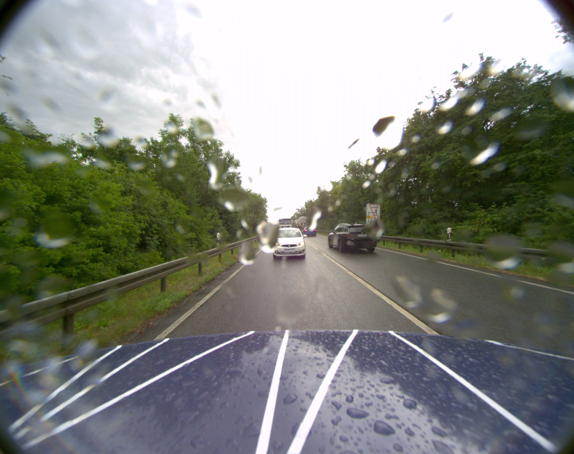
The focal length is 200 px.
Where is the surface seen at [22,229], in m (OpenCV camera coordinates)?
(-5.14, 0.00, 3.90)

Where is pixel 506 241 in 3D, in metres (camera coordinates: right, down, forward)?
(8.91, 0.50, 8.22)

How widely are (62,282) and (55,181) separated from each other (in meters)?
2.79

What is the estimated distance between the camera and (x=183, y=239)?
32.7ft

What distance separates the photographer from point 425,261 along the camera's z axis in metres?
8.86

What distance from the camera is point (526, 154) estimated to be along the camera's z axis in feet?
30.5

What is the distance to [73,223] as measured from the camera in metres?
4.58

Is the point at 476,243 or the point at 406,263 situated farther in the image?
the point at 476,243

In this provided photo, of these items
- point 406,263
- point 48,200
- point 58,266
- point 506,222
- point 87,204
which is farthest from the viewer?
point 506,222

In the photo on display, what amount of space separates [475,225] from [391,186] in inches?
277

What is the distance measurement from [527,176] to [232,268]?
13.8 metres

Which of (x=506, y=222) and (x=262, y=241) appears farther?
(x=262, y=241)

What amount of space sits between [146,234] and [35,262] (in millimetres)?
5976

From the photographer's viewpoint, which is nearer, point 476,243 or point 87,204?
point 87,204

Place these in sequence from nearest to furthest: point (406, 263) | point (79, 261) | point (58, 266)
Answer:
point (58, 266) → point (79, 261) → point (406, 263)

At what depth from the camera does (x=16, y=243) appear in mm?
3029

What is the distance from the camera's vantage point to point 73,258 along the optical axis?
422 centimetres

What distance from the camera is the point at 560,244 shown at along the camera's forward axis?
6547 millimetres

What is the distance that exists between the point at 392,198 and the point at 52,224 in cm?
2010

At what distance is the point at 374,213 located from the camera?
59.2 ft

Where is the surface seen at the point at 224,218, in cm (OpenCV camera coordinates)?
(-726, -119, 2304)

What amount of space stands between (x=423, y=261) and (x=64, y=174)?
41.7 ft

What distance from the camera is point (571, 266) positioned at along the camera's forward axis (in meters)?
4.81
